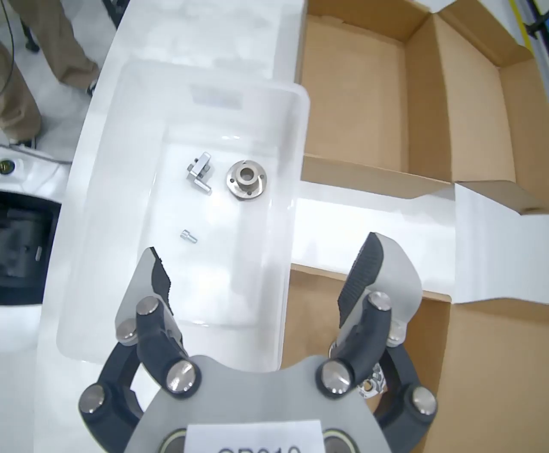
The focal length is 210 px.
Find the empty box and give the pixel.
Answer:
(351,86)

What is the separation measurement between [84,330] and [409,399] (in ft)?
0.884

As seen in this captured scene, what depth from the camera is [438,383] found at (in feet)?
0.714

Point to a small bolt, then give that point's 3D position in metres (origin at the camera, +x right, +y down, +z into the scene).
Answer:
(188,236), at (-0.109, 0.023, 0.270)

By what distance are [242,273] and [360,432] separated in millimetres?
235

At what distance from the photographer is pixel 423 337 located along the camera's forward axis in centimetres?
25.0

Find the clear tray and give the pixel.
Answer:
(300, 128)

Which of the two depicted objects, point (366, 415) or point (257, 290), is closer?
point (366, 415)

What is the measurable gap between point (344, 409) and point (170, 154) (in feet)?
1.043

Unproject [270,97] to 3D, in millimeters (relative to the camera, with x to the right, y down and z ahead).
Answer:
(-1, -146, 245)

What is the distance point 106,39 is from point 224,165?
1.226 metres

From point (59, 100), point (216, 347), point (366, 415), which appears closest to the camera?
point (366, 415)

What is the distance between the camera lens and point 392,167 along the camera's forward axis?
12.78 inches

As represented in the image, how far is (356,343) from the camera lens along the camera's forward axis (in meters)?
0.066

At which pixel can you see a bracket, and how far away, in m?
(200, 171), 0.285 m

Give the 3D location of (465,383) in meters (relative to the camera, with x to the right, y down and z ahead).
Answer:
(0.218, 0.186, 0.210)

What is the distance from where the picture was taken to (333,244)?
0.295 meters

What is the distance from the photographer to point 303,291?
279 millimetres

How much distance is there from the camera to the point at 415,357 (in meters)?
0.253

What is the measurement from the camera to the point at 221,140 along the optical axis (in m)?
0.297

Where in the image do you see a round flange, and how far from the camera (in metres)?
(246, 180), 0.289 metres

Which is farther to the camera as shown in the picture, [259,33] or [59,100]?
[59,100]
